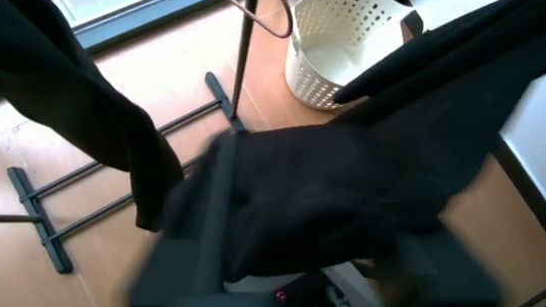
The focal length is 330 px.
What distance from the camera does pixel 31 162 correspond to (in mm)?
1098

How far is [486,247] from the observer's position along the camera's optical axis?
135.2 centimetres

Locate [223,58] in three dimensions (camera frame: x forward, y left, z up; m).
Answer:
(1.272, 0.192, 0.369)

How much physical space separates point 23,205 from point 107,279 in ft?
1.223

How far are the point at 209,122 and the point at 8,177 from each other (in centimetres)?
68.8

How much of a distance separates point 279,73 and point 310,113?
20.3 cm

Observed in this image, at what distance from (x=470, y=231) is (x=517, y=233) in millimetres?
213

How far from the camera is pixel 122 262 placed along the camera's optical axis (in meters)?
1.092

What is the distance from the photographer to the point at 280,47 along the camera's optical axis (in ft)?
4.342

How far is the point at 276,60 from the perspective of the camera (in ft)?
4.288

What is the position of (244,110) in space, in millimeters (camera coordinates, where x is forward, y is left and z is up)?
(1231, 106, 160)

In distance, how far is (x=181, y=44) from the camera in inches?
49.36

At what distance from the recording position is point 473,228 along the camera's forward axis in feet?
4.479

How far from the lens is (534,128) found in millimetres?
1225

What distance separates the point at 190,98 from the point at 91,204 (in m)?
0.501

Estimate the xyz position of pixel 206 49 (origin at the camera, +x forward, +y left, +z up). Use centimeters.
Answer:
(126.7, 25.8, 40.0)

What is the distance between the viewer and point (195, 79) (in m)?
1.229

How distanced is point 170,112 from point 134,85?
0.539 ft
